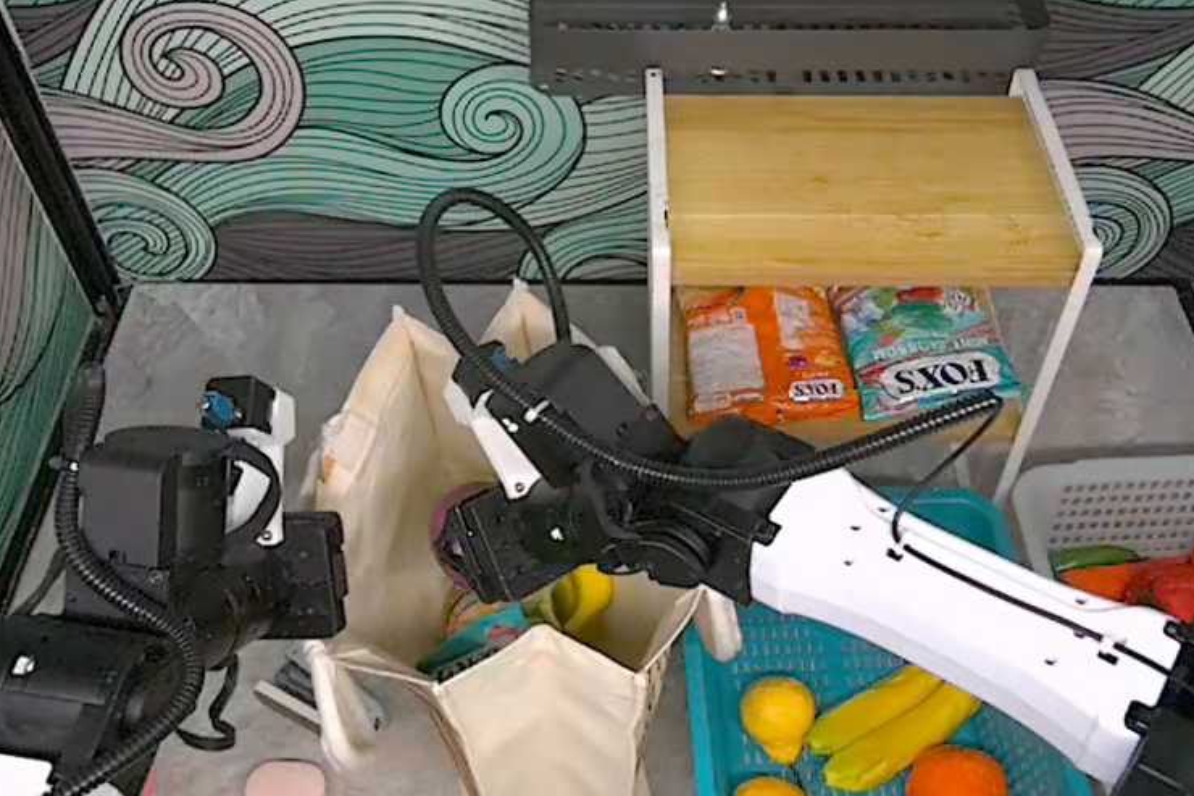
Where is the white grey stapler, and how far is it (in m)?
(289, 687), 0.924 m
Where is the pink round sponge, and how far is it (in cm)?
(271, 790), 87.5 cm
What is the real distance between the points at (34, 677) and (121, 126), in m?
0.778
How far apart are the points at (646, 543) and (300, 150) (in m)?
0.733
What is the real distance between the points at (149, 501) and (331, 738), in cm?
21.0
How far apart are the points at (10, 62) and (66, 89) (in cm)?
5.6
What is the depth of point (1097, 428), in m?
1.122
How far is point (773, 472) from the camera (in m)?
0.564
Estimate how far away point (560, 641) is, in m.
0.661
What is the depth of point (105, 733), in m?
0.470
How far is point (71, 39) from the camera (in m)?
1.052
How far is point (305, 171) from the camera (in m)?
1.166
